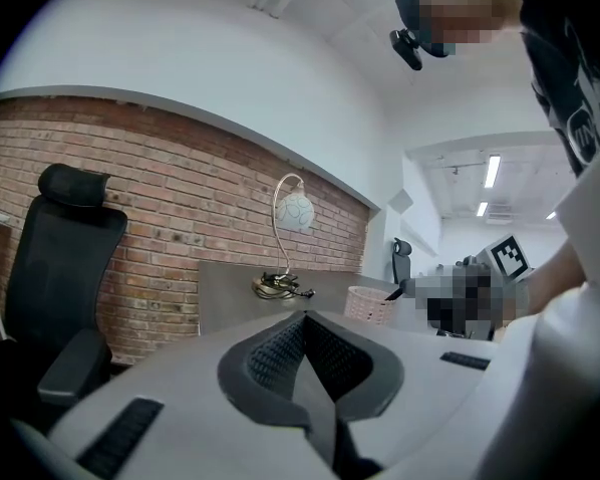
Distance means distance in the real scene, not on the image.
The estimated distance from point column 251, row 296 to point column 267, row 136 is 748 mm.
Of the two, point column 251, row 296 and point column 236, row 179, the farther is point column 236, row 179.
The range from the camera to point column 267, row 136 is 677 mm.
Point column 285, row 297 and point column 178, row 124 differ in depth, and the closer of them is point column 285, row 297.
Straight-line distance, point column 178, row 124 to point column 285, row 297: 948 mm.
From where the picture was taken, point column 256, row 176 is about 802 mm away.
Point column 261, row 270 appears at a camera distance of 754 mm.
